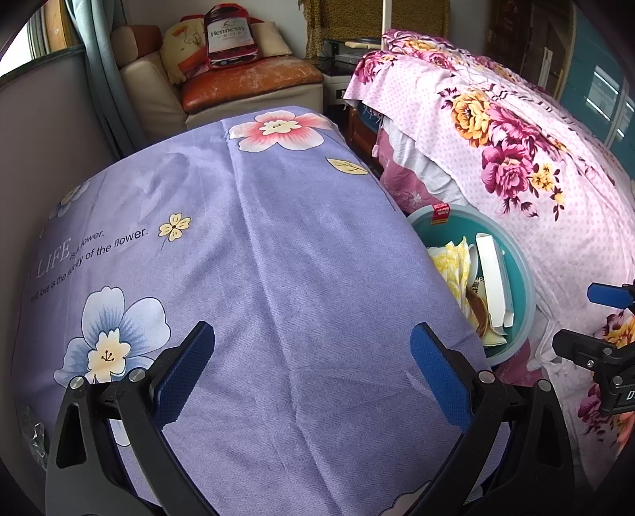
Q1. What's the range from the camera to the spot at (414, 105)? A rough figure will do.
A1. 45 cm

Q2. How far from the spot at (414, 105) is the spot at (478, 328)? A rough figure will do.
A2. 48 cm

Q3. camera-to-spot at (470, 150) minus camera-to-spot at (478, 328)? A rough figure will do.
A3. 12 cm

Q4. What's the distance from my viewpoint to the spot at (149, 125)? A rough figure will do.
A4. 73 cm

